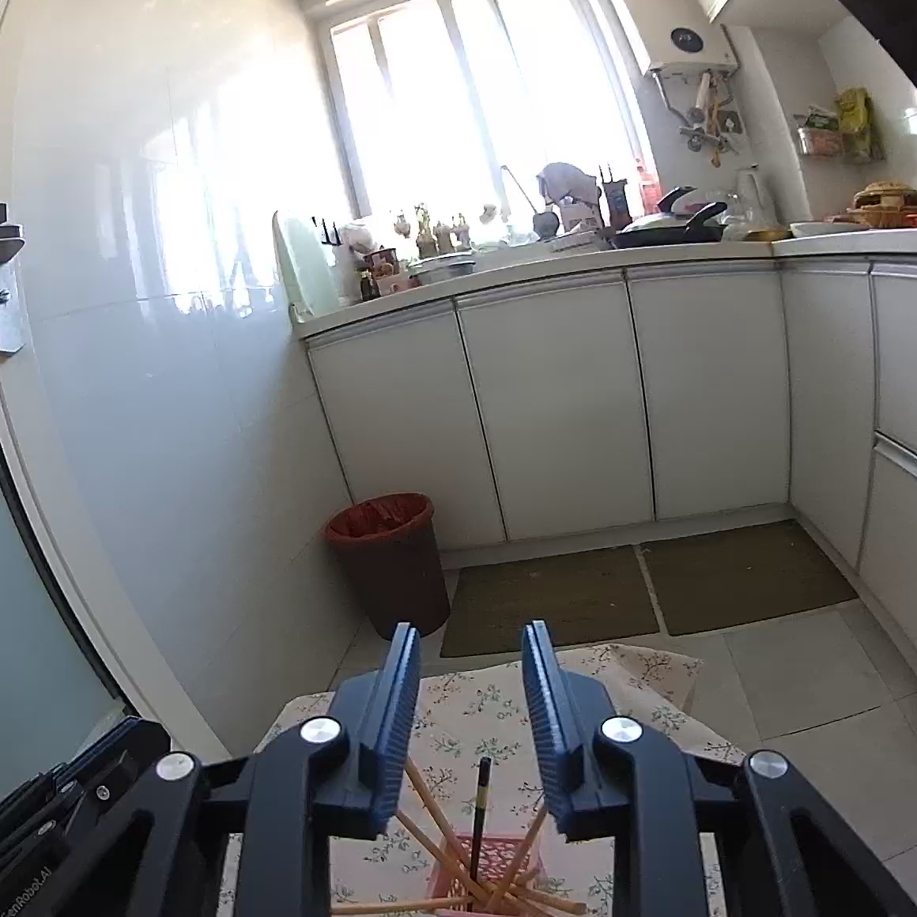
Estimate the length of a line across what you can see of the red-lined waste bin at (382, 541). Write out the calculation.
True span ≈ 22.4 cm
Edges: (345, 574), (439, 559)
Span in pixels = √((439 - 345)² + (574 - 559)²) = 95 px
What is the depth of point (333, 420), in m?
1.23
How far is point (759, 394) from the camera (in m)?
1.04
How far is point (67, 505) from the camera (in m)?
0.38
